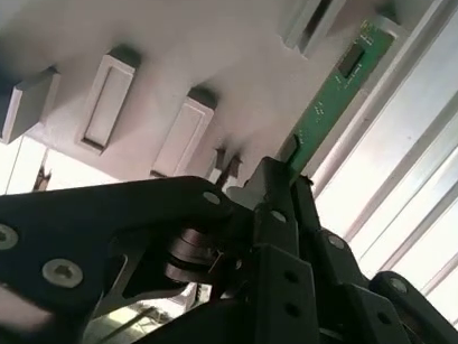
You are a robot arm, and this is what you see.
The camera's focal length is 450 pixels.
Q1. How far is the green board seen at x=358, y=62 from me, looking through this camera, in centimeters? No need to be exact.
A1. around 16cm

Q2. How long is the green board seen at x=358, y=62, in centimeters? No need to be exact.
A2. around 6cm

